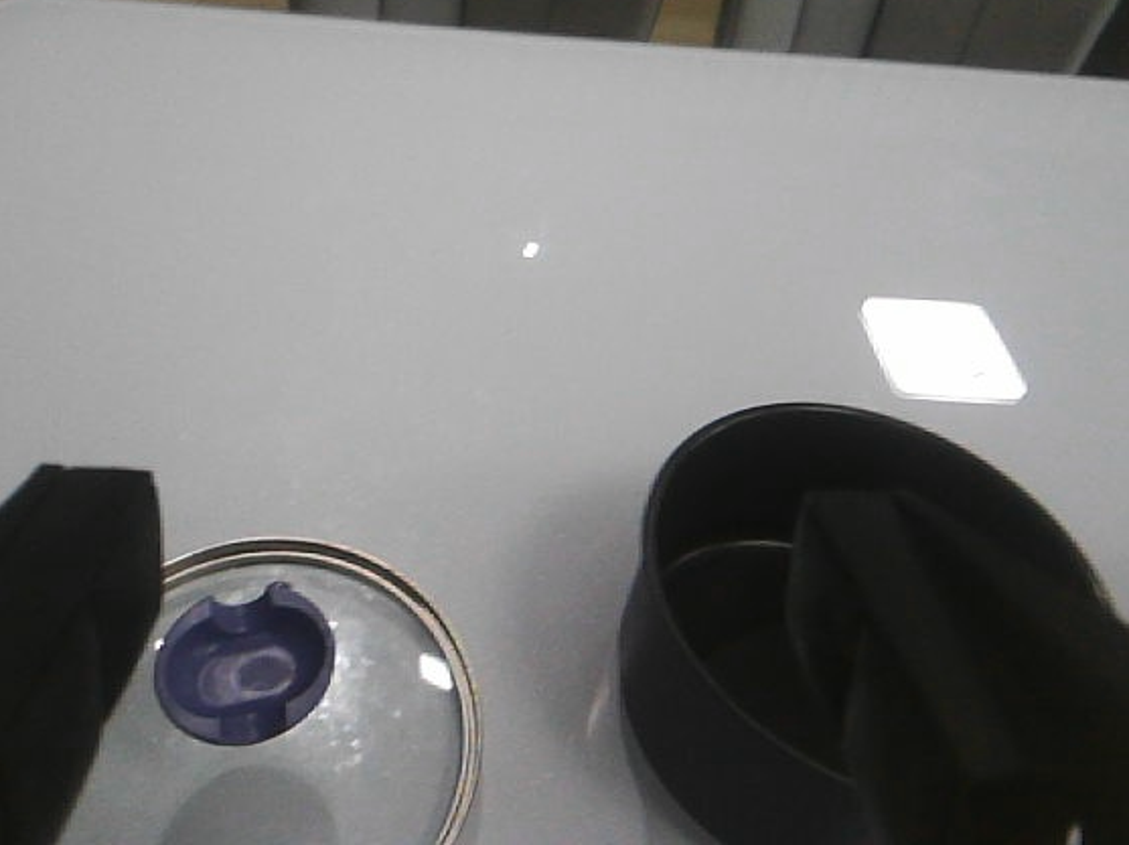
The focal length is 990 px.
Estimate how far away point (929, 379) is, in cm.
57.2
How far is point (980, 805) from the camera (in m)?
0.071
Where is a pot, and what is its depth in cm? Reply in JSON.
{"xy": [686, 724], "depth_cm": 34.5}
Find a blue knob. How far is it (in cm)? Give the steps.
Location: (238, 665)
Endpoints: (155, 687), (333, 647)
Apparent size = √((333 − 155)² + (687 − 647)²) = 182 px
True size ≈ 6.0 cm
Distance = focal length × true size ÷ apparent size = 990 × 6.0 ÷ 182 = 32.6 cm
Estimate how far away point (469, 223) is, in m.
0.647
